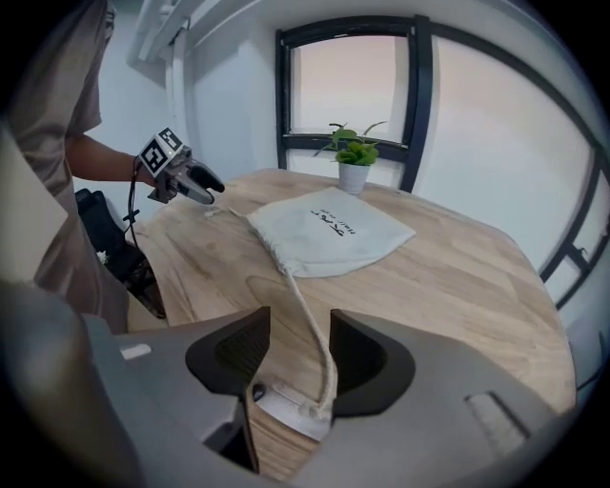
The distance between the lens and the cinched bag near (x=330, y=229) is 26.8 cm.
The depth at the point at (x=366, y=199) is 42.2 cm.
Of the point at (x=323, y=170) and the point at (x=293, y=254), the more remote from the camera is the point at (x=323, y=170).
In camera coordinates, the point at (x=422, y=302) has a depth of 15.2 cm.
The range from the camera to the point at (x=274, y=274) is 19.8 cm.
The straight-line distance between the cinched bag near (x=330, y=229) and the point at (x=323, y=170) is 88.9 cm.
The point at (x=404, y=172) is at a depth of 68.8 cm.
The point at (x=414, y=269) has a depth from the camera of 19.8 cm.
